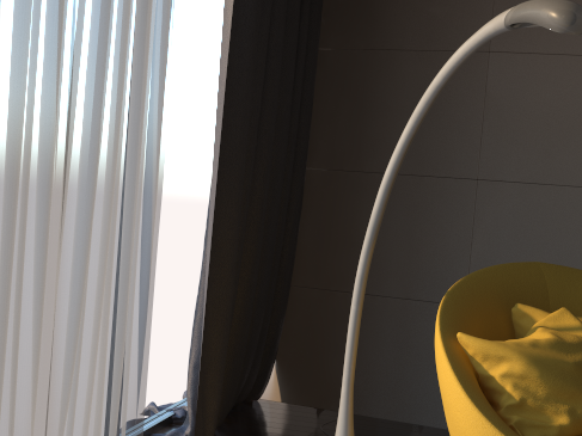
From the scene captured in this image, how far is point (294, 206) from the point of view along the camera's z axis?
5.84 meters

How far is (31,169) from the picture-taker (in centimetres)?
344

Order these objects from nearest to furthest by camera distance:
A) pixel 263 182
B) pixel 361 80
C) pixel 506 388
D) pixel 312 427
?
pixel 506 388, pixel 263 182, pixel 312 427, pixel 361 80

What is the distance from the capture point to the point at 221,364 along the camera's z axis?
14.5 ft

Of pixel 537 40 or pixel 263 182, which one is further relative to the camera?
pixel 537 40

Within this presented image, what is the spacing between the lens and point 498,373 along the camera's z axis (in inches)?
143

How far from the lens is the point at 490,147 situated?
572cm

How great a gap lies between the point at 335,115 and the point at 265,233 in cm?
108

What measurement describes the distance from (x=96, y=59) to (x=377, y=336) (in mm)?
2738

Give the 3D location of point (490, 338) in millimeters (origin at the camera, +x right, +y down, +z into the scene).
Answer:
(775, 469, 4037)

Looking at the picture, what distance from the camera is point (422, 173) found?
587cm

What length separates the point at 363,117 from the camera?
6.03 meters

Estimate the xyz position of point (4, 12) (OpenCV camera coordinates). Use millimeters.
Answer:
(-847, -607, 3193)

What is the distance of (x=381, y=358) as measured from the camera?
5.94m

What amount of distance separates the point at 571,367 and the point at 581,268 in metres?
2.01

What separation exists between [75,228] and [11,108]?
694 mm

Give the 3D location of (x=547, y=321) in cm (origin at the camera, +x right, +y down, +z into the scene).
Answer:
(99, 40, 399)

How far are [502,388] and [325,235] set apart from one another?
2595mm

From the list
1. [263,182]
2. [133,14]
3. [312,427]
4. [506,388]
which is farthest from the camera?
[312,427]

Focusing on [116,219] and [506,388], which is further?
[116,219]

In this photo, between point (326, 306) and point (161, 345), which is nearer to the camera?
point (161, 345)

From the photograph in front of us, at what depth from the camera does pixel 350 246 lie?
604 cm

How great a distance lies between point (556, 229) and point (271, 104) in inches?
68.1
